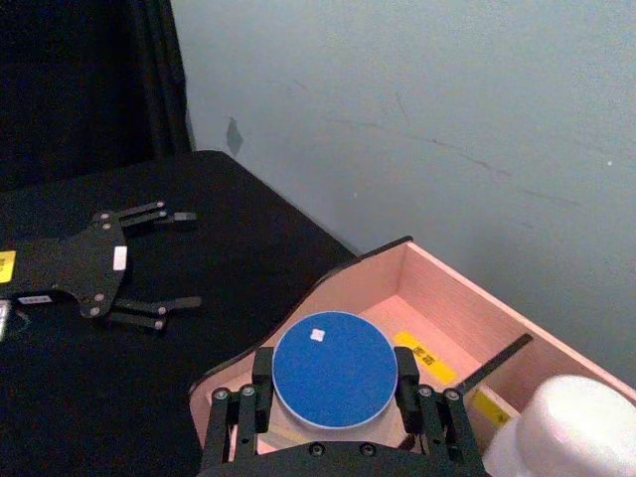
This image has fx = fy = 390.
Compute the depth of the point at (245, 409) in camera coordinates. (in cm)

13.0 cm

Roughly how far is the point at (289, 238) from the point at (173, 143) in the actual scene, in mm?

488 mm

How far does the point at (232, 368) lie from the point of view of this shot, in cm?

25.5 cm

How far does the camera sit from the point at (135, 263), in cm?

48.6 cm

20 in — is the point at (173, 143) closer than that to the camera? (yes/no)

no

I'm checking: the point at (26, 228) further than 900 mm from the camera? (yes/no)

no

